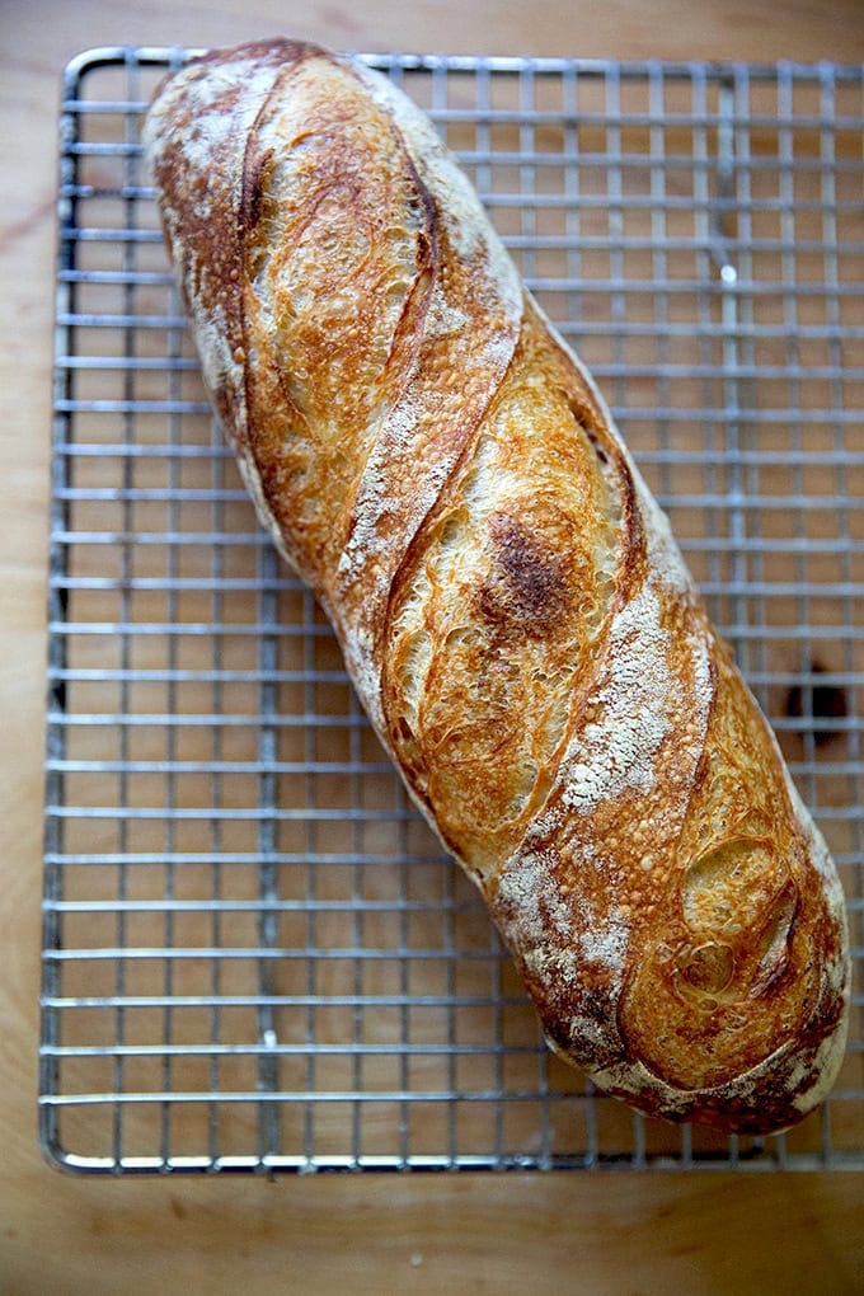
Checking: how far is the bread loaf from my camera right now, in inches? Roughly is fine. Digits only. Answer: 16
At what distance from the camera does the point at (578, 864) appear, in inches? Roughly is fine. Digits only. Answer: 16
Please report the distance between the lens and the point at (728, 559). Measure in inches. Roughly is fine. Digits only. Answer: 19
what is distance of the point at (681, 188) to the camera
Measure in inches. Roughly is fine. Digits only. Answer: 20
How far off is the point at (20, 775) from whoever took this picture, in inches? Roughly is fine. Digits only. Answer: 19
